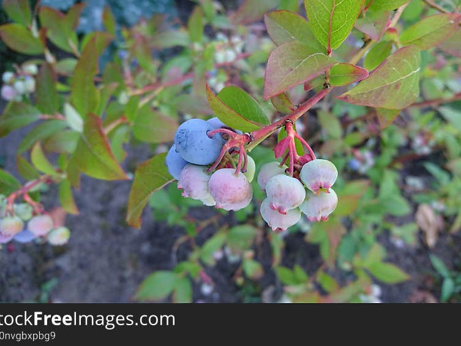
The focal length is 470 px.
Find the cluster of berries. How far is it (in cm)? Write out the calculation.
Pixel: (240, 186)
Opposite edges: (168, 153), (334, 207)
Size in the image = √((334 - 168)² + (207 - 153)²) = 175 px
Physical size ≈ 5.5 cm
Distance from the camera = focal length · physical size / size in the image = 470 · 5.5 / 175 = 14.8 cm
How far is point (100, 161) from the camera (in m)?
0.20
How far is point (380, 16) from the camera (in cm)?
18.1
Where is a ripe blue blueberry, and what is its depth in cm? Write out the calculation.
Pixel: (198, 142)
Opposite edges: (179, 126), (216, 158)
Size in the image = √((216 - 179)² + (158 - 126)²) = 49 px
Physical size ≈ 1.5 cm
Distance from the camera = focal length · physical size / size in the image = 470 · 1.5 / 49 = 14.4 cm
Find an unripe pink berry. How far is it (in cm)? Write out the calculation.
Pixel: (230, 189)
Opposite edges: (212, 174), (248, 204)
Size in the image = √((248 - 212)² + (204 - 174)²) = 47 px
Physical size ≈ 1.4 cm
Distance from the camera = focal length · physical size / size in the image = 470 · 1.4 / 47 = 14.0 cm
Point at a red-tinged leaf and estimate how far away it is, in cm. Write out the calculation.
Pixel: (390, 82)
Opposite edges: (355, 104), (419, 62)
Size in the image = √((419 - 355)² + (104 - 62)²) = 77 px
Physical size ≈ 2.7 cm
Distance from the camera = focal length · physical size / size in the image = 470 · 2.7 / 77 = 16.5 cm
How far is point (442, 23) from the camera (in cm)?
18.5
